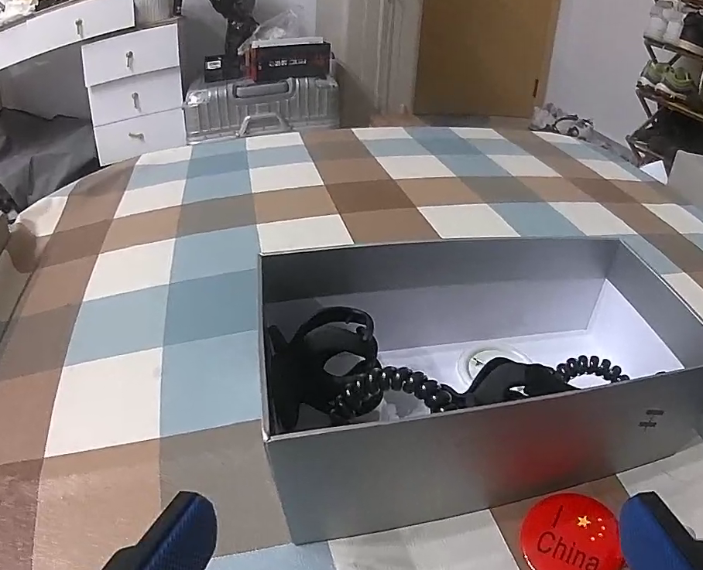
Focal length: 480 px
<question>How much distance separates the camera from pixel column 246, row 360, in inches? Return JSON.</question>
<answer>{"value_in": 9.3}</answer>
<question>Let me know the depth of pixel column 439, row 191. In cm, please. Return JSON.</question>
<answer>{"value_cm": 41.5}</answer>
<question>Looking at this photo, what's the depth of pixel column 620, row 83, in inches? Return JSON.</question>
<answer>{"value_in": 68.4}</answer>
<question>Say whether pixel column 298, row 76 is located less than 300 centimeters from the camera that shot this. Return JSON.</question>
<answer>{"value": true}</answer>
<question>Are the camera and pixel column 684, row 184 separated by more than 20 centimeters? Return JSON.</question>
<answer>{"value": true}</answer>
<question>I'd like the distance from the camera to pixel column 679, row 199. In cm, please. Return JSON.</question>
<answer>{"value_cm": 46.2}</answer>
